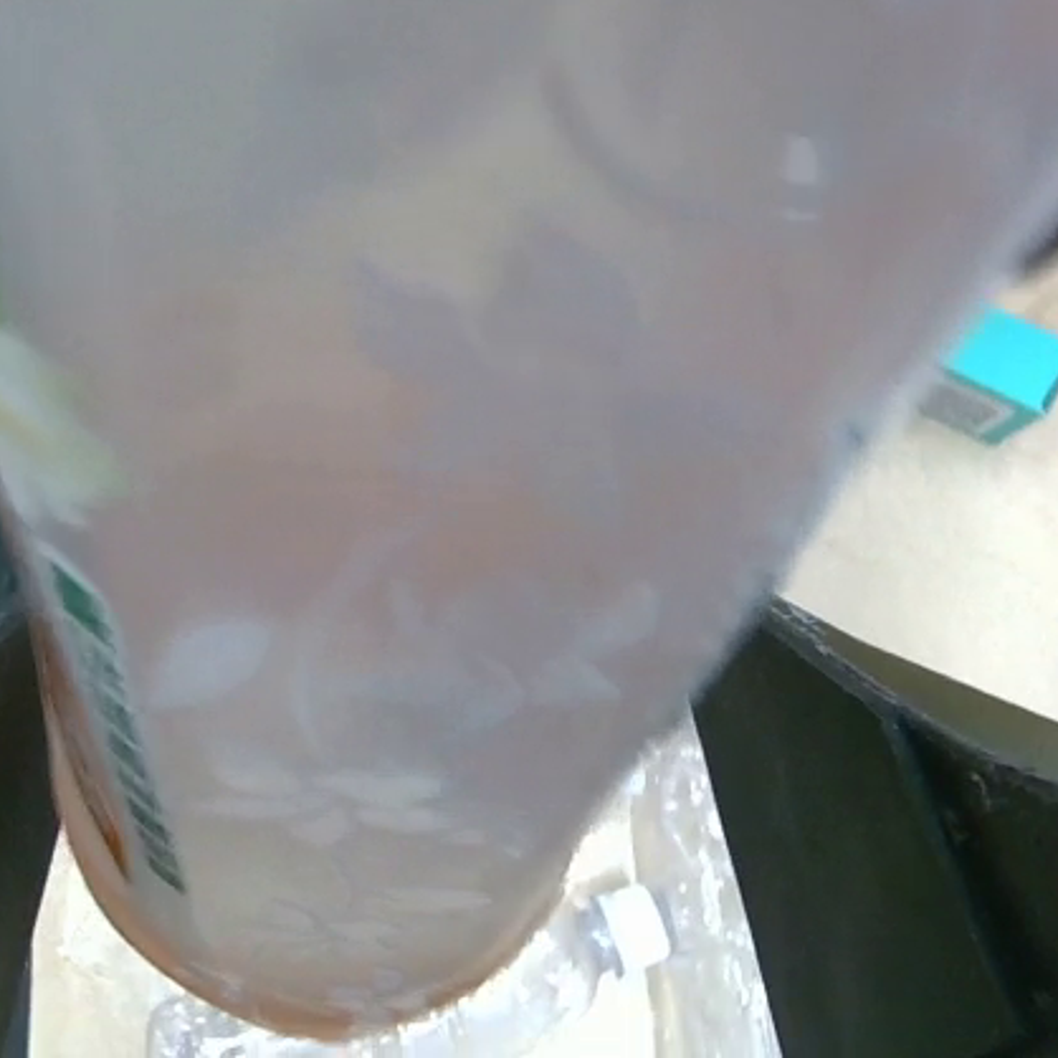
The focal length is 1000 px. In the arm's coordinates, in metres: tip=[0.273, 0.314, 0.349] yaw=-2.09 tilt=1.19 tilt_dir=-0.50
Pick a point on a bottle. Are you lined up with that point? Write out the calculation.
Bottle: at (598, 937)
Spot straight below the gripper: (420, 721)
Offset right in the image: about 0.073 m
Offset up in the image: about -0.089 m
Image right, in the arm's axes = (cos(yaw), sin(yaw)) = (cos(-2.09), sin(-2.09)) = (-0.496, -0.868)
Image up, in the arm's axes = (-sin(yaw), cos(yaw)) = (0.868, -0.496)
Move = offset right * image right + offset up * image up = 0.073 * (-0.496, -0.868) + (-0.089) * (0.868, -0.496) = (-0.113, -0.019) m
Goal = tip + move = (0.273, 0.314) + (-0.113, -0.019) = (0.160, 0.295) m
Distance to move = sqrt((-0.113)^2 + (-0.019)^2) = 0.115 m
Lined up (within 0.02 m)? 0.115 >= 0.02, so no
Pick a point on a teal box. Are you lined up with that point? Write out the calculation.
Teal box: at (1011, 368)
Spot straight below the gripper: (420, 721)
Offset right in the image: about 0.271 m
Offset up in the image: about 0.151 m
Image right, in the arm's axes = (cos(yaw), sin(yaw)) = (cos(-2.09), sin(-2.09)) = (-0.496, -0.868)
Image up, in the arm's axes = (-sin(yaw), cos(yaw)) = (0.868, -0.496)
Move = offset right * image right + offset up * image up = 0.271 * (-0.496, -0.868) + 0.151 * (0.868, -0.496) = (-0.003, -0.310) m
Goal = tip + move = (0.273, 0.314) + (-0.003, -0.310) = (0.270, 0.004) m
Distance to move = sqrt((-0.003)^2 + (-0.310)^2) = 0.310 m
Lined up (within 0.02 m)? 0.310 >= 0.02, so no
